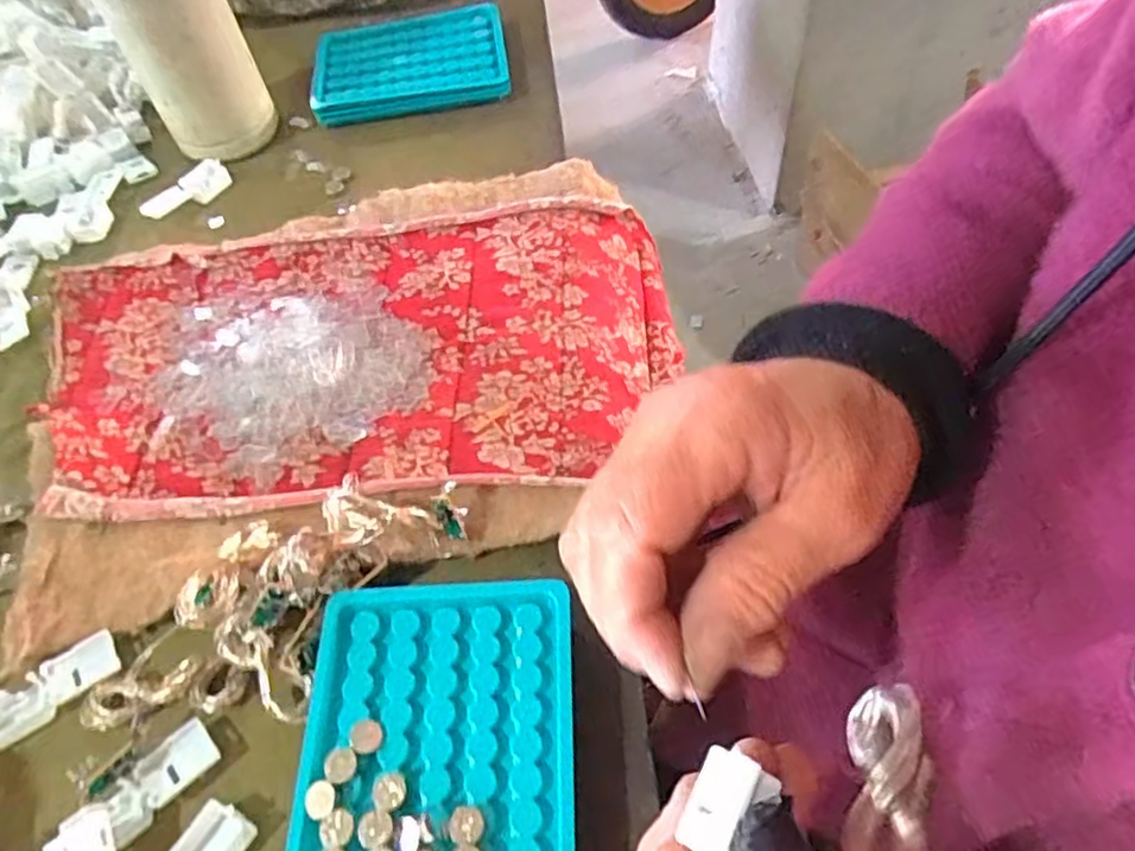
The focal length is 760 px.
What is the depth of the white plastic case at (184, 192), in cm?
48.0
